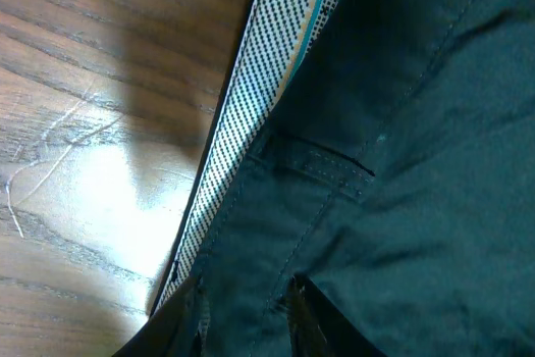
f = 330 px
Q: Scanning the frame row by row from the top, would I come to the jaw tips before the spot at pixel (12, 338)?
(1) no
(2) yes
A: 2
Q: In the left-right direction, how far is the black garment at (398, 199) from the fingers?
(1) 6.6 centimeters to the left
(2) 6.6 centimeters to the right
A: 2
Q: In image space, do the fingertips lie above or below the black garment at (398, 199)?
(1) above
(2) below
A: 2
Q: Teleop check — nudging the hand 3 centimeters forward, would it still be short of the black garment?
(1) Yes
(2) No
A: 1
